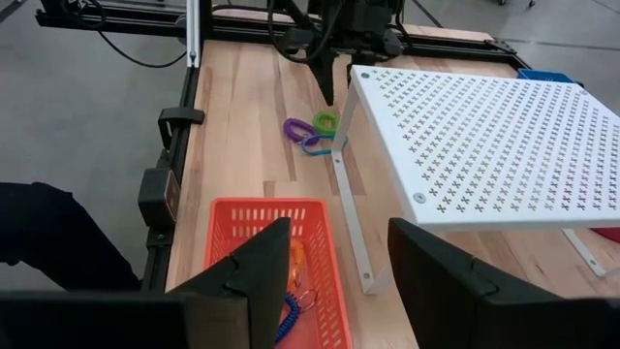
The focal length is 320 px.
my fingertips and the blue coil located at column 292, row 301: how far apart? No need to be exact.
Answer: ~0.21 metres
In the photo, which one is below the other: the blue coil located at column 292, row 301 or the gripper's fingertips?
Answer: The blue coil located at column 292, row 301
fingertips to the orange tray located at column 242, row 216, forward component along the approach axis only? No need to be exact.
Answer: ~0.19 metres
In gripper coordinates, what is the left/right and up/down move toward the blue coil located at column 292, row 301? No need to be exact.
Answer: Left: 0.03 metres and down: 0.16 metres
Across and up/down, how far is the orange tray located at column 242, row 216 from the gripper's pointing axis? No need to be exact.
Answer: Left: 0.08 metres and down: 0.10 metres
